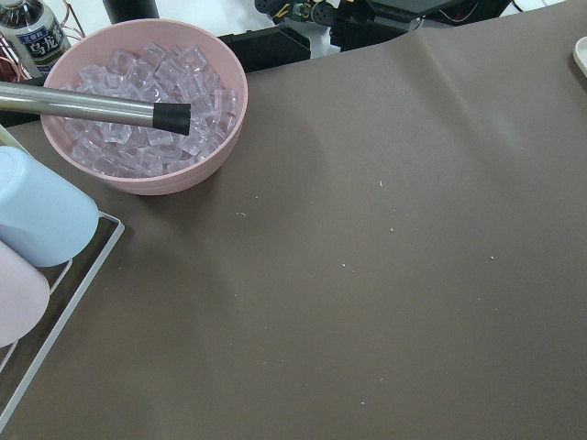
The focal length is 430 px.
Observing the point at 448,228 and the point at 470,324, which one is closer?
the point at 470,324

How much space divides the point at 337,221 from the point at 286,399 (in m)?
0.194

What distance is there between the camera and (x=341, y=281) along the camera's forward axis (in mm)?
452

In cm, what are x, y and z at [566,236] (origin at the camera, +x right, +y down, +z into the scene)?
(31.3, 1.6, 49.0)

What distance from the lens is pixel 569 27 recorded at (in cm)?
62.7

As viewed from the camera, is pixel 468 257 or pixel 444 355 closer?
pixel 444 355

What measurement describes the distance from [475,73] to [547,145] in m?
0.134

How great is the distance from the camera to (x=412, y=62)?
580mm

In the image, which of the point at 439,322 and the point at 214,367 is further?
the point at 439,322

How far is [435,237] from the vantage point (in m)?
0.479

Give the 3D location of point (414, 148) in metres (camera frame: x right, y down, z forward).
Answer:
(0.148, -0.091, 0.525)

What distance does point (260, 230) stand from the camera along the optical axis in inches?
18.52

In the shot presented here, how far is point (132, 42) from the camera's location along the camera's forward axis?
18.42 inches

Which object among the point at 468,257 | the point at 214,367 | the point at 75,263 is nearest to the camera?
the point at 214,367

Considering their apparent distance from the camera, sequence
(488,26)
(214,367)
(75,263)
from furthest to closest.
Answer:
1. (488,26)
2. (75,263)
3. (214,367)

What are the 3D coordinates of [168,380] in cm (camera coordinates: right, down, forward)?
(-11.9, 15.0, 40.4)

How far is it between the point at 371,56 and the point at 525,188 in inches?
10.32

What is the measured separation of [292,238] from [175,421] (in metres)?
0.211

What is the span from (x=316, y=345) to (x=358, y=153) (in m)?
0.232

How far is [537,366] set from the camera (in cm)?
42.9

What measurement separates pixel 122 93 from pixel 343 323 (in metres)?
0.327

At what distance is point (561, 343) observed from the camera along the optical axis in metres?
0.440

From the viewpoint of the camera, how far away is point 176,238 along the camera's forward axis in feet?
1.512
